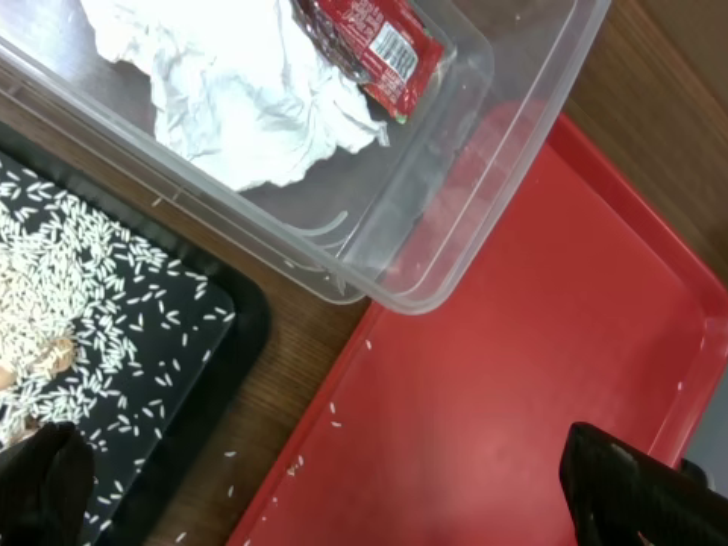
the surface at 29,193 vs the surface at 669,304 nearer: surface at 29,193
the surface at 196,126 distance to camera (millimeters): 230
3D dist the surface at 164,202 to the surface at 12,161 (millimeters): 69
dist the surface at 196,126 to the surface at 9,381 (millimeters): 148
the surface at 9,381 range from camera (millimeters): 215
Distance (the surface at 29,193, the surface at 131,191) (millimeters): 44
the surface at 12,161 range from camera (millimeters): 212
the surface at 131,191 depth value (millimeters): 236
